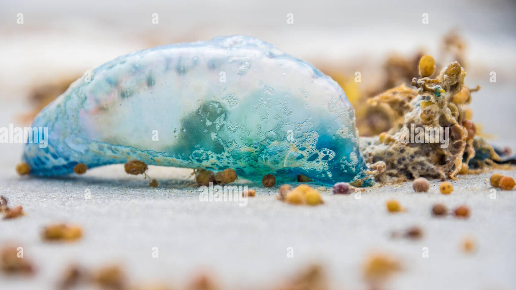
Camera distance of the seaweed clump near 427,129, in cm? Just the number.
21.9

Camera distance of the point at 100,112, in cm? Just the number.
21.9

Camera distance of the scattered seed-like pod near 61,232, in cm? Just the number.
16.3

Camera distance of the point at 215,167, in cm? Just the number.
22.0

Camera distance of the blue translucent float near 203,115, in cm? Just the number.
21.0

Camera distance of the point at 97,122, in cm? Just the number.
22.0

